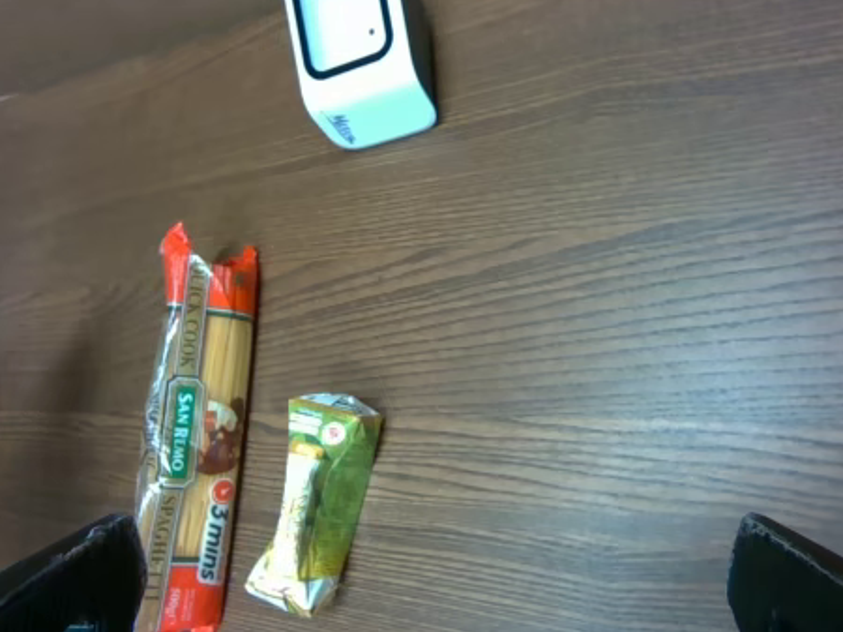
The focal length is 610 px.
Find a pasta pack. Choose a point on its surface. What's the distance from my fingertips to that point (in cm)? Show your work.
Where the fingertips would meet: at (431, 549), depth ≈ 9.5 cm
Pasta pack: at (195, 419), depth ≈ 44.0 cm
Forward = object depth - fingertip depth = 44.0 - 9.5 = 34.5 cm
Right of the fingertips ≈ -17.2 cm
Down from the fingertips ≈ 3.3 cm
Distance = sqrt(forward^2 + right^2 + down^2) = sqrt(34.5^2 + (-17.2)^2 + 3.3^2) = 38.7 cm
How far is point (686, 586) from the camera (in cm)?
32.7
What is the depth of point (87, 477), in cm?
53.5
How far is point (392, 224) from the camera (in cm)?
45.9
